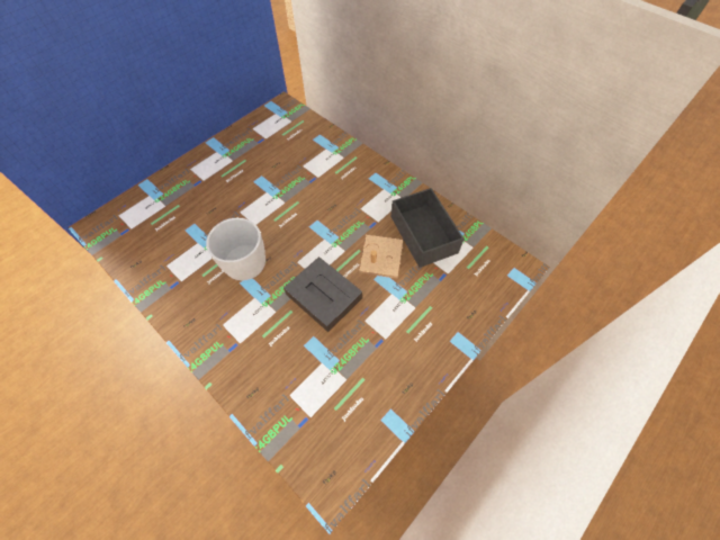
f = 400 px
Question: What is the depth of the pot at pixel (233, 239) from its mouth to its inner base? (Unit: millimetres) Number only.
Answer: 90

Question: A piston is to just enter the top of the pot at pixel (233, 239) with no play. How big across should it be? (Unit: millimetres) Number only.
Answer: 107

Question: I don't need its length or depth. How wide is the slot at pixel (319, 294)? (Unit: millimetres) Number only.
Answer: 20

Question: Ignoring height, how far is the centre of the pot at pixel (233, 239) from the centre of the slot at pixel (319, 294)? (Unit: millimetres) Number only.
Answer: 210

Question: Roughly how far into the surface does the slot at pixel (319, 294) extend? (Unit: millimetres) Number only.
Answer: 9

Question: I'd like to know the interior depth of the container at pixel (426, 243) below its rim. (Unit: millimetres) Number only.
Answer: 58

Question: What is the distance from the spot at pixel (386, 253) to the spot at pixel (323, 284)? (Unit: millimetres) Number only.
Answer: 171

